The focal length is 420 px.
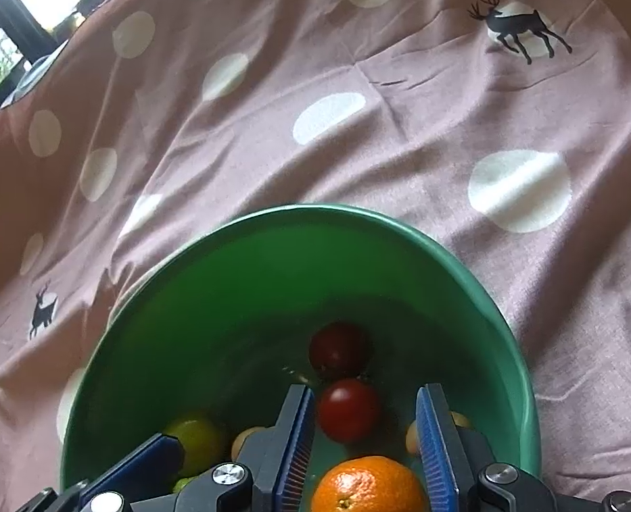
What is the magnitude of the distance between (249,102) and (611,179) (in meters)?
0.350

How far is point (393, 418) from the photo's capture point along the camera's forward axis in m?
0.175

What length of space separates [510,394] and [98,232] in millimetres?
452

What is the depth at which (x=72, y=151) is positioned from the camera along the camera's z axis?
514 mm

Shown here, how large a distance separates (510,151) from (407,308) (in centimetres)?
13.9

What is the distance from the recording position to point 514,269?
195mm

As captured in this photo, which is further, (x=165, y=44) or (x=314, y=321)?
(x=165, y=44)

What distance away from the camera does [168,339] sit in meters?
0.206

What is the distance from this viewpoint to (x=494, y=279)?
0.197 metres

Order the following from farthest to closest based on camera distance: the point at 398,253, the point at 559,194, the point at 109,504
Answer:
1. the point at 559,194
2. the point at 398,253
3. the point at 109,504

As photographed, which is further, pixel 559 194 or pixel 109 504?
pixel 559 194

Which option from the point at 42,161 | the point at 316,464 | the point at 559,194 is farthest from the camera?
the point at 42,161

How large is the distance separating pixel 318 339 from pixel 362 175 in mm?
127

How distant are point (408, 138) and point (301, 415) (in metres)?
0.234

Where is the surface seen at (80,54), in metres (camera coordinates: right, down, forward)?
(-0.347, -0.293, 0.482)

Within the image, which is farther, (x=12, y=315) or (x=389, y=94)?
(x=12, y=315)

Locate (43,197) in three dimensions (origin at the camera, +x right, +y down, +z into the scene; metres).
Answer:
(-0.422, -0.097, 0.542)

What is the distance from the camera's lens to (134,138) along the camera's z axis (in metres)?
0.462

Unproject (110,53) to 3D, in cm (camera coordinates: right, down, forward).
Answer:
(-28.9, -28.1, 47.8)

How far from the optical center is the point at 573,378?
5.98 inches

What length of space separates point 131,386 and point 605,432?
22.7 cm

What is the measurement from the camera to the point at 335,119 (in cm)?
33.2

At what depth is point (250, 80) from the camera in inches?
16.77
